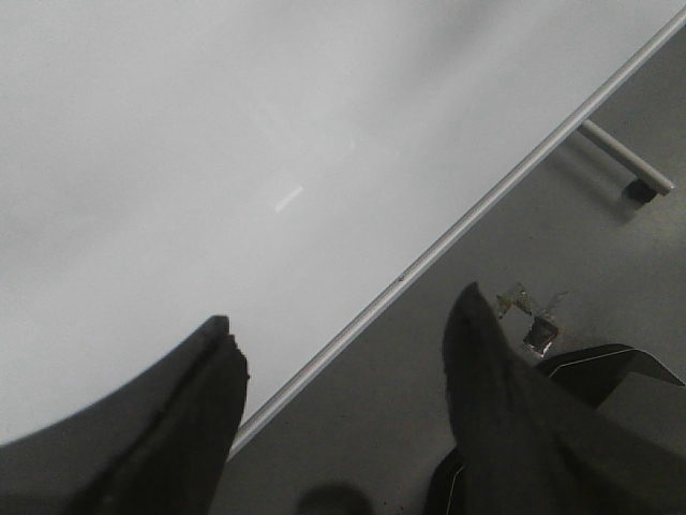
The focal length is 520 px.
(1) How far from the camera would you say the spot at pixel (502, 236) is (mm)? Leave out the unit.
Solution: 1186
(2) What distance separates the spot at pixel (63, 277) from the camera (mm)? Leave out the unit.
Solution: 291
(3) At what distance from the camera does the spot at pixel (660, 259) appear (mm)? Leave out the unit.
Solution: 1150
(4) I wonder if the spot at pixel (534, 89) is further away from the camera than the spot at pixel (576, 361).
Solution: No.
